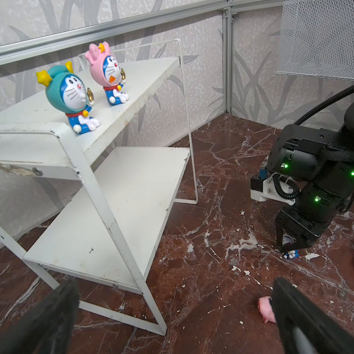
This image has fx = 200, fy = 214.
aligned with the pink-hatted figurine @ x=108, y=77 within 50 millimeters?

nope

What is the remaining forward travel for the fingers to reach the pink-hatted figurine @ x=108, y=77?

Moving straight along its axis, the tool tip reaches the level of the pink-hatted figurine @ x=108, y=77 after 14.7 centimeters.

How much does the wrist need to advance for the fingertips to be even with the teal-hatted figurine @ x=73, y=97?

Along the gripper's pointing direction, the teal-hatted figurine @ x=73, y=97 lies ahead of the fingertips by 9.6 centimeters.

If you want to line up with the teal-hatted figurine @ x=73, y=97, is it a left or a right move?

Measured against the claw, the teal-hatted figurine @ x=73, y=97 lies left.

